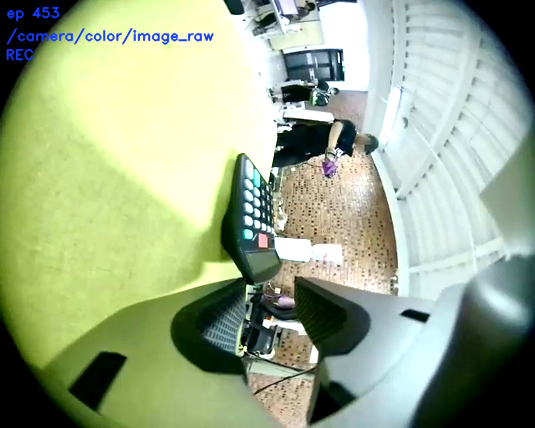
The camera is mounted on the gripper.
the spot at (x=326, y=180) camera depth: 2.63 m.
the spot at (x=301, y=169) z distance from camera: 2.96 m.
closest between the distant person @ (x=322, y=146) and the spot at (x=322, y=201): The distant person @ (x=322, y=146).
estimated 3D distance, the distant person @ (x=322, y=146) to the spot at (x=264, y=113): 1.26 m.
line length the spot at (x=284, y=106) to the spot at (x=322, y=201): 3.51 m.
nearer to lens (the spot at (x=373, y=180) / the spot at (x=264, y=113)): The spot at (x=264, y=113).
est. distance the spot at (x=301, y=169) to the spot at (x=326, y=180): 0.68 m.
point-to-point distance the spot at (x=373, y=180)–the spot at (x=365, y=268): 1.92 m.
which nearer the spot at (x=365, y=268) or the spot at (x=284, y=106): The spot at (x=365, y=268).
